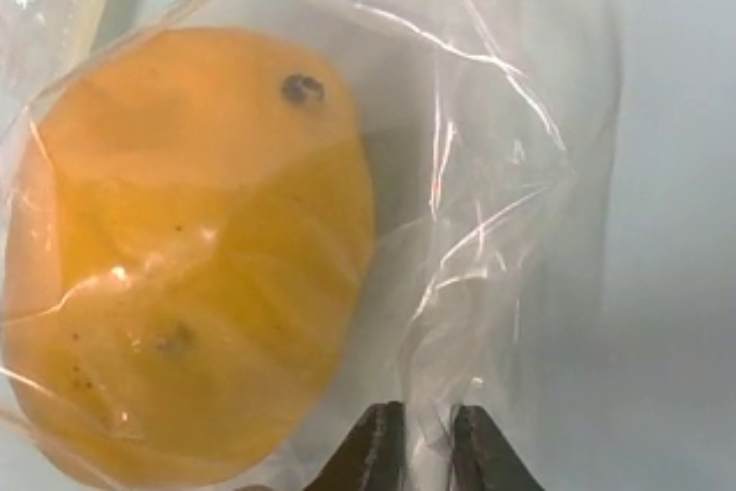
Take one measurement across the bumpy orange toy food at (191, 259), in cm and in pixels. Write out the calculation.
Actual size ≈ 6.3 cm
Endpoints: (9, 247), (365, 271)
Size in pixels = √((365 - 9)² + (271 - 247)²) = 357 px
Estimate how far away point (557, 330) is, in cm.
17.0
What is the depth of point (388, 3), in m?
0.165
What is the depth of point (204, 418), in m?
0.155
